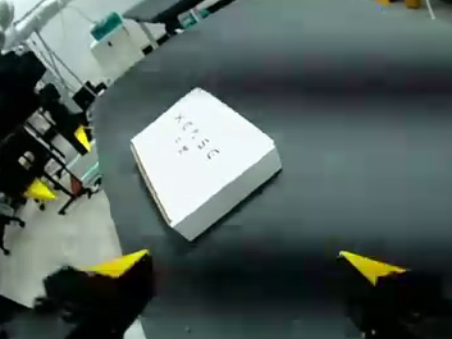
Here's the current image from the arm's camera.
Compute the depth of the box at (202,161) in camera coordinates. 31.7 centimetres
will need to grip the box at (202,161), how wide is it 15.2 centimetres
